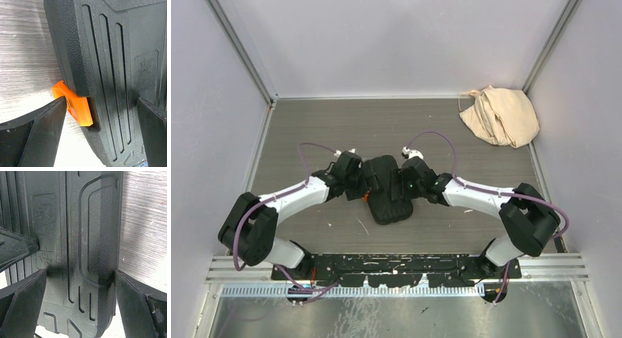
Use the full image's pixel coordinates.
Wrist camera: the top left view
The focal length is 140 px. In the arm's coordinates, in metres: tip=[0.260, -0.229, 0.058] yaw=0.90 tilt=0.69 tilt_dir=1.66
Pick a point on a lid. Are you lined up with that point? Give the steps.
Lid: pixel (131, 52)
Spot straight below the gripper: (101, 99)
Offset right in the image ≈ 0.015 m
Offset up in the image ≈ 0.054 m
Image right, in the arm's axes = (cos(yaw), sin(yaw)) = (cos(0.90), sin(0.90)) = (0.622, 0.783)
Image up, in the arm's axes = (-sin(yaw), cos(yaw)) = (-0.783, 0.622)
Move = offset right × image right + offset up × image up = 0.015 × (0.622, 0.783) + 0.054 × (-0.783, 0.622) = (-0.033, 0.045) m
New position = tip + move = (0.260, -0.229) + (-0.033, 0.045) = (0.227, -0.184) m
Distance to move = √((-0.033)² + 0.045²) = 0.056 m
Lined up (within 0.02 m)? 0.056 ≥ 0.02, so no
